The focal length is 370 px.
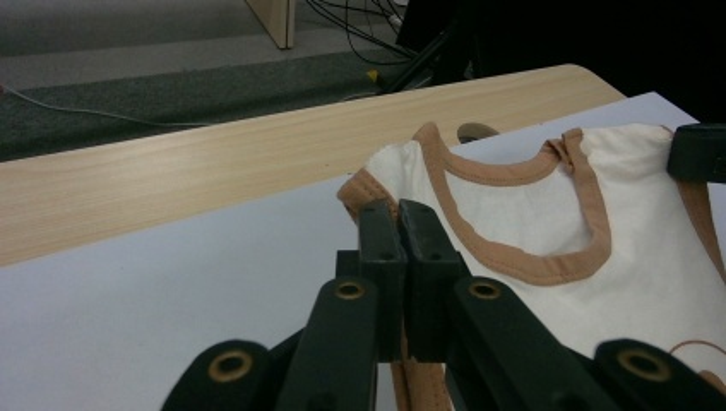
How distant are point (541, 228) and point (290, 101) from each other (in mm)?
1277

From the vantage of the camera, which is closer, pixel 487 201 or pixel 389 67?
pixel 487 201

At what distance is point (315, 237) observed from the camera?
221 millimetres

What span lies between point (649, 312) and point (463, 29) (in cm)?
125.1

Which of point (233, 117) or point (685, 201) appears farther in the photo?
point (233, 117)

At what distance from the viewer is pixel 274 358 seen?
0.198ft

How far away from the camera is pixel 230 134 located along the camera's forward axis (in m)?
0.29

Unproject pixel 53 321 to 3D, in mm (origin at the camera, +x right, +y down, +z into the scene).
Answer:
(-140, 53, 168)

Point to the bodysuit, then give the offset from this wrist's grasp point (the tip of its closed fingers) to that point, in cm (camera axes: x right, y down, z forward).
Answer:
[531, 223], offset (7.0, 0.2, 6.1)

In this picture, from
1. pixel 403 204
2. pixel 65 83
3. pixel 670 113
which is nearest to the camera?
pixel 403 204

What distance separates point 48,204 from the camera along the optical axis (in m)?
0.23

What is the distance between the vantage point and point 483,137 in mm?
347

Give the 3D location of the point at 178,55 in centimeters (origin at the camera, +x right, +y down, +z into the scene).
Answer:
(-68.5, -56.5, 139.1)

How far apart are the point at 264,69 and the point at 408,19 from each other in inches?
22.47

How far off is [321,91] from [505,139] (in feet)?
3.89

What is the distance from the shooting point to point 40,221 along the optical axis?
0.715 feet

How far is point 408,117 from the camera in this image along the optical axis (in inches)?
13.61

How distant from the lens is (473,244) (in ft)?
0.50
